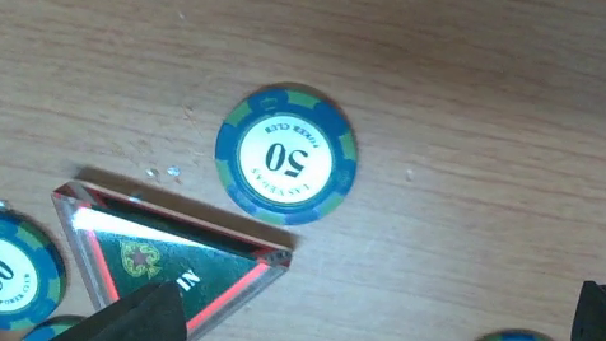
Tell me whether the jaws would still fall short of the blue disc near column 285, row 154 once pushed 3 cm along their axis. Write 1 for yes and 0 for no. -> 1
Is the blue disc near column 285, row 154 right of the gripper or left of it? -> Left, judging by the image.
